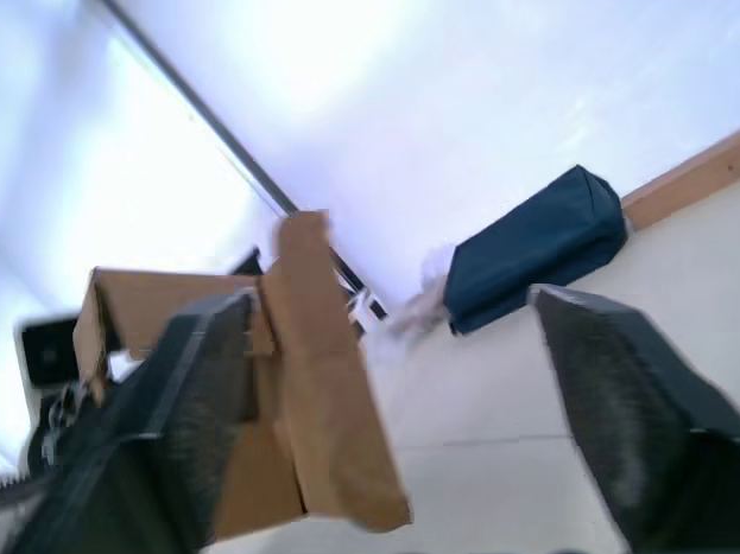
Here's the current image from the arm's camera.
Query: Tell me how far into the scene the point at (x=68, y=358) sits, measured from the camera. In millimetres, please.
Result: Its depth is about 273 mm.
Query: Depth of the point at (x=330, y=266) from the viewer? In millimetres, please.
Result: 135 mm or so.
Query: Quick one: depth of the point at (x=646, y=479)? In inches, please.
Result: The depth is 2.7 in.
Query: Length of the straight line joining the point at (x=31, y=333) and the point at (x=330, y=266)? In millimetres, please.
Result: 227 mm
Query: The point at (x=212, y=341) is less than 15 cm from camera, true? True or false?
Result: true
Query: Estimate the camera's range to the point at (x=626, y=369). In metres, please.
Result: Depth: 0.070 m.
